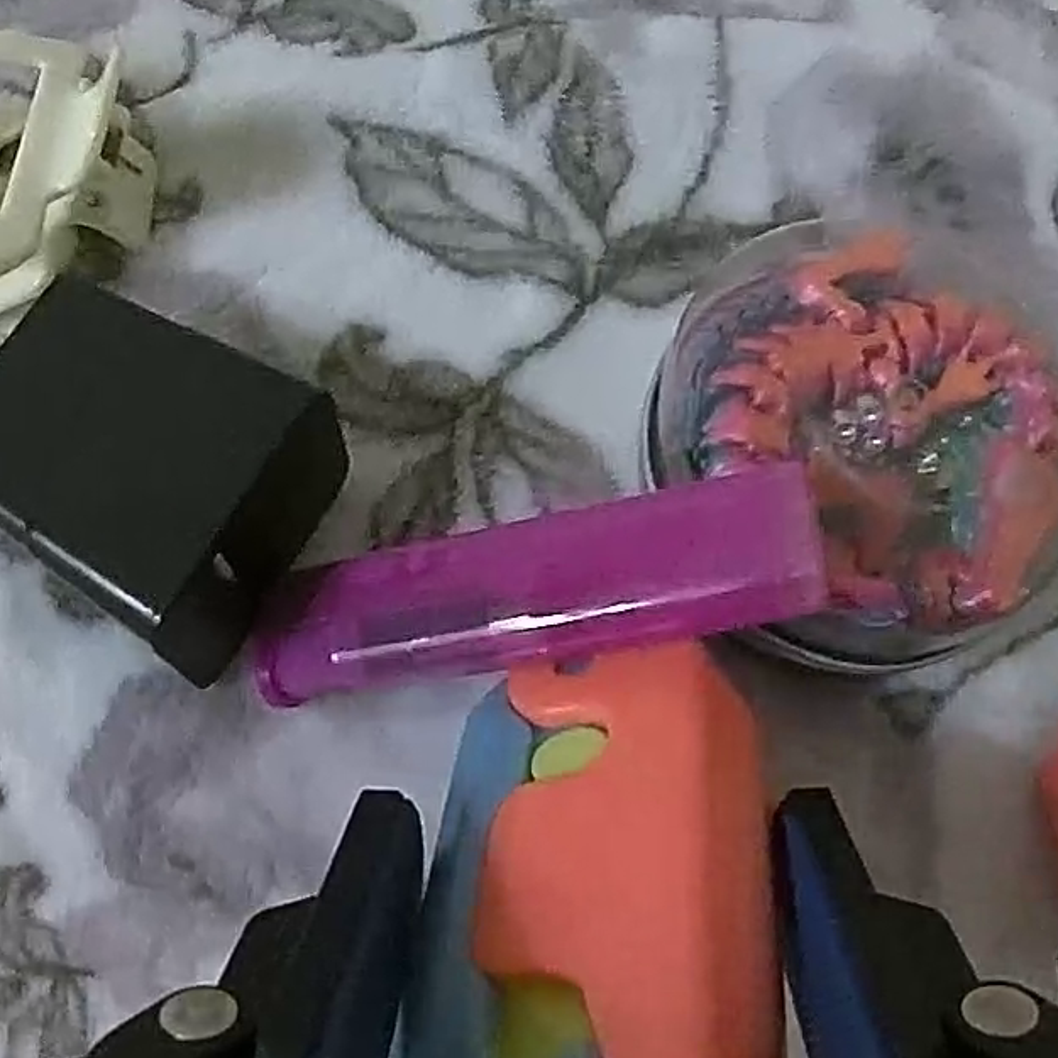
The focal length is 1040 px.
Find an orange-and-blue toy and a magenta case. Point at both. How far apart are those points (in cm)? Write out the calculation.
Orange-and-blue toy: pixel (593, 1028), depth ≈ 9.6 cm
Magenta case: pixel (716, 554), depth ≈ 12.5 cm
Difference across the image ≈ 4.9 cm
Depth difference = 12.5 - 9.6 = 2.9 cm
Distance = √(difference across the image² + depth difference²) = √(4.9² + 2.9²) = 5.7 cm
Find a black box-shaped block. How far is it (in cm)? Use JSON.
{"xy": [143, 454], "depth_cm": 13.0}
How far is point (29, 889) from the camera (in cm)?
13.4
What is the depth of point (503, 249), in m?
0.179
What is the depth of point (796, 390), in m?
0.148
